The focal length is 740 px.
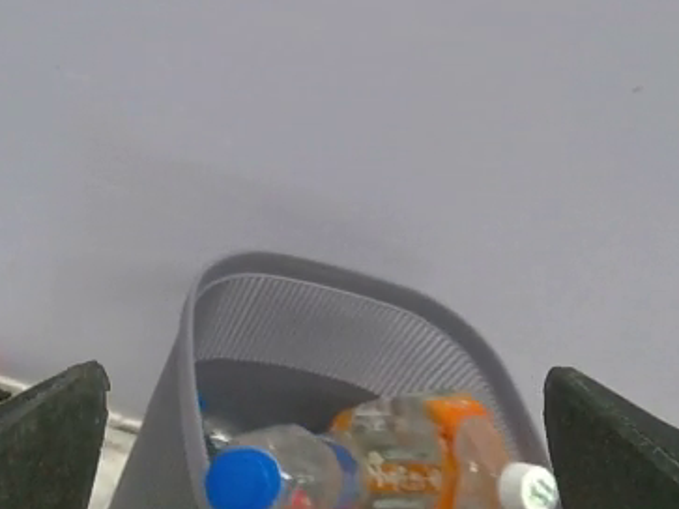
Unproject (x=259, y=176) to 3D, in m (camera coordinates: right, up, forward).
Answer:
(-0.060, 0.058, 0.558)

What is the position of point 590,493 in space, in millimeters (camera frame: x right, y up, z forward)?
(42, -40, 119)

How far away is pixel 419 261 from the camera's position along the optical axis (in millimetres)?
599

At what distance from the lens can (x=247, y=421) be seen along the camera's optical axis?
0.575 meters

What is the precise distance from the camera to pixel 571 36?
49.5cm

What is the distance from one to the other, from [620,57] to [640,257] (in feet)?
0.571

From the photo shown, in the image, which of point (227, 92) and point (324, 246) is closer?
point (227, 92)

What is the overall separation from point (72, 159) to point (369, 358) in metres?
0.271

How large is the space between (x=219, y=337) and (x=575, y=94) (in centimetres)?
30.5

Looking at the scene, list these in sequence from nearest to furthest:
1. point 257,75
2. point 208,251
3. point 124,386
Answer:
point 257,75 < point 208,251 < point 124,386

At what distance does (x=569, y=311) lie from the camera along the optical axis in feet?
2.052

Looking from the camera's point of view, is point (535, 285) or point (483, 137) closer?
point (483, 137)

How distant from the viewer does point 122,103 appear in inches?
20.67

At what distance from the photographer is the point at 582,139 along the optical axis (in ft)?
1.759

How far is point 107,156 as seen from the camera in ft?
1.802

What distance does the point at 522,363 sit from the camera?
2.170 ft

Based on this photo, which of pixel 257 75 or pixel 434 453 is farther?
pixel 257 75

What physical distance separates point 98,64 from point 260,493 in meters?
0.333

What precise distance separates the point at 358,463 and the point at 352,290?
0.125 meters

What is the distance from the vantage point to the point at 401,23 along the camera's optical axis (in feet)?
1.614

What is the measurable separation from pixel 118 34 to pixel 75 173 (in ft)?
0.383

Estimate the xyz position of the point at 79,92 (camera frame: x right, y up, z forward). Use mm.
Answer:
(-181, 113, 521)

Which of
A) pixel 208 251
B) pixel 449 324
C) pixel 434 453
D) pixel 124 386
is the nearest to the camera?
pixel 434 453
